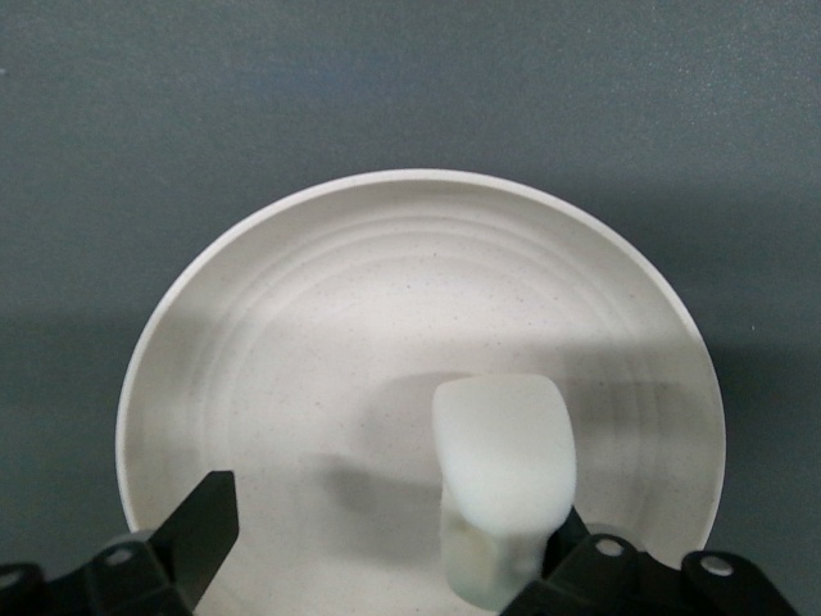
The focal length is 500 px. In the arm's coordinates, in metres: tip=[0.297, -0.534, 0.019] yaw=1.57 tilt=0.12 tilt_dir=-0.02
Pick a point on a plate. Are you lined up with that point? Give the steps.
Plate: pixel (291, 359)
Where the gripper would land: (386, 468)
Offset right in the image ≈ -0.033 m
Offset up in the image ≈ 0.043 m
Image right, in the arm's axes = (cos(yaw), sin(yaw)) = (cos(1.57), sin(1.57)) = (0.001, 1.000)
Image up, in the arm's axes = (-sin(yaw), cos(yaw)) = (-1.000, 0.001)
Move = offset right · image right + offset up · image up = -0.033 · (0.001, 1.000) + 0.043 · (-1.000, 0.001) = (-0.043, -0.033) m
Goal = tip + move = (0.297, -0.534) + (-0.043, -0.033) = (0.254, -0.567) m
Length of the move = √((-0.043)² + (-0.033)²) = 0.054 m
Lined up (within 0.02 m)? 0.054 ≥ 0.02, so no
